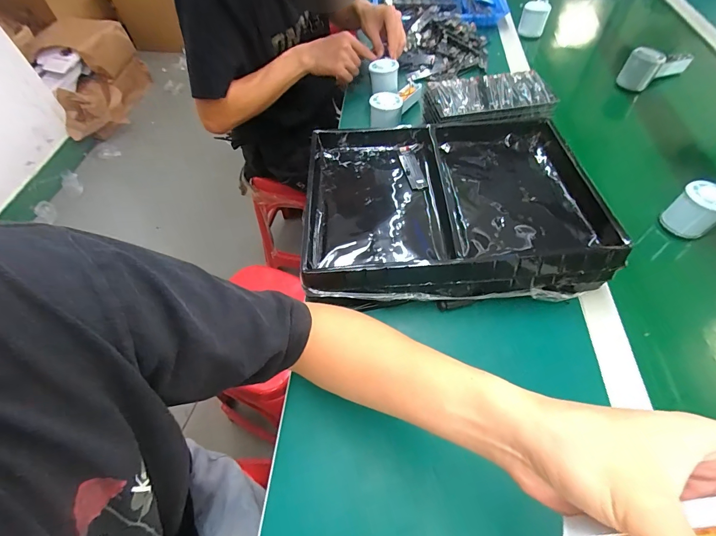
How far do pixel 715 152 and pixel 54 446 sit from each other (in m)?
1.645

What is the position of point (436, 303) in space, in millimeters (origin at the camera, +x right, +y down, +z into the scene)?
(98, 45, 445)

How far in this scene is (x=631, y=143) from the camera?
4.136ft

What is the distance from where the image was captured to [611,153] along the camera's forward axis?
51.69 inches

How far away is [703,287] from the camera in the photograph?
1.704 ft

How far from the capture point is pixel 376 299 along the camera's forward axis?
43.8 centimetres

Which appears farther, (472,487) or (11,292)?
(472,487)

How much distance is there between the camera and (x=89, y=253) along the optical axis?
19.8cm

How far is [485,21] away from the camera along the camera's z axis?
2.873 ft

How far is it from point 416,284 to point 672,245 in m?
0.417

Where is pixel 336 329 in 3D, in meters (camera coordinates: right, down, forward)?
(-0.020, 0.056, 0.328)

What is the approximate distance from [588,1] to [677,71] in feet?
2.069

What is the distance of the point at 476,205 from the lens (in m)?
0.483

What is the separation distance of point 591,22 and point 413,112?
1015 millimetres

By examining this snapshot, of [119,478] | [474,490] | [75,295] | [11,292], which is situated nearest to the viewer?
[11,292]

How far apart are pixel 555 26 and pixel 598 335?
1.308m

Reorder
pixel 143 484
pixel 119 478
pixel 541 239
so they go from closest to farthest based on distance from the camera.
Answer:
pixel 119 478 → pixel 143 484 → pixel 541 239

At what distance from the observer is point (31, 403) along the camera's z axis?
0.169 metres

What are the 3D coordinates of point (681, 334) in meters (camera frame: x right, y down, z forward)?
(0.486, 0.099, 0.536)

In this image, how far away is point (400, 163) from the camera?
0.558 m

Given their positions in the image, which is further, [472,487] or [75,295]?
[472,487]

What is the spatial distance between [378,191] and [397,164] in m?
0.068

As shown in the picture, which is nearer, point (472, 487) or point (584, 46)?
point (472, 487)
